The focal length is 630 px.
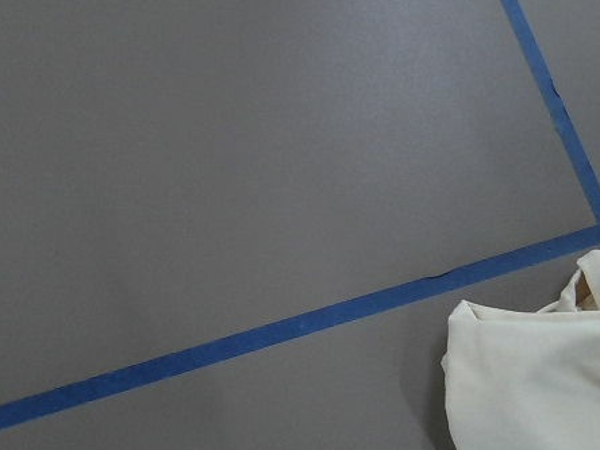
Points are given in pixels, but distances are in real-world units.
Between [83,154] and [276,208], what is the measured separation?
3.78 inches

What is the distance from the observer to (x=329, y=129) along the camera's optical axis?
1.061ft

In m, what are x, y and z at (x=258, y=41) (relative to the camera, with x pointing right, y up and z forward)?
(-0.021, 0.096, 0.335)

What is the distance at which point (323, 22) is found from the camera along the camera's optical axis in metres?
0.340

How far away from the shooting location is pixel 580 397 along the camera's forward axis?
281 mm

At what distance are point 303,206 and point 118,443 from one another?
137 millimetres

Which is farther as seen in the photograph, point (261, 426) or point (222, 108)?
point (222, 108)

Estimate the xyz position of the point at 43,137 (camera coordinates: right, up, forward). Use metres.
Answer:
(-0.123, 0.042, 0.315)

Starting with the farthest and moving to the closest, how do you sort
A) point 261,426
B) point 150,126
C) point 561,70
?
1. point 561,70
2. point 150,126
3. point 261,426

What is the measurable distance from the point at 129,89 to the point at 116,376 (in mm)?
140

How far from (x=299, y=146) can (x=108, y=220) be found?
99mm

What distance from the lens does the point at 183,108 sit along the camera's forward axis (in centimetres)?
32.2

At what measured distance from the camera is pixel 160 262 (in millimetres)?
300

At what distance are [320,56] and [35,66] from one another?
142 millimetres

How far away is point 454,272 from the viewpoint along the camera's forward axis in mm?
306

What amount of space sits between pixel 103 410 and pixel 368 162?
0.171 metres

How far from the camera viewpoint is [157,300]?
295 mm

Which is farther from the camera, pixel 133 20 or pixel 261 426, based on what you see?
pixel 133 20

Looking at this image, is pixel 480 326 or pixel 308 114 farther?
pixel 308 114

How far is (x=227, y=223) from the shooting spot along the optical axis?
307mm

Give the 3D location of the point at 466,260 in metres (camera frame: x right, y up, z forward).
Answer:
(0.083, -0.017, 0.308)

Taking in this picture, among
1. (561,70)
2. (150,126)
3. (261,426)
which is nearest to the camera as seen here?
(261,426)

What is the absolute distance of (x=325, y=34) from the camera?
0.338 meters
